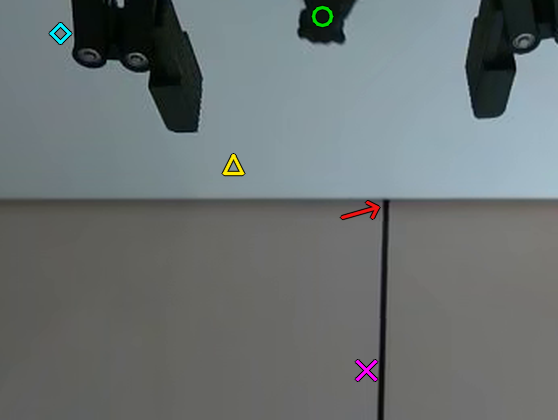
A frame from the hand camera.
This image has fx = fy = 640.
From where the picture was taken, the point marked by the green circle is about 28.4 cm away.
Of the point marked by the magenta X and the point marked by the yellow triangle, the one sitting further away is the point marked by the yellow triangle.
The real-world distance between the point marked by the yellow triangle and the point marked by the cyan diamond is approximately 13.8 cm.
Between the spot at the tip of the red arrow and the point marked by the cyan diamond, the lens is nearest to the point marked by the cyan diamond.
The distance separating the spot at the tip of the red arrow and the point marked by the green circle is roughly 20.6 cm.
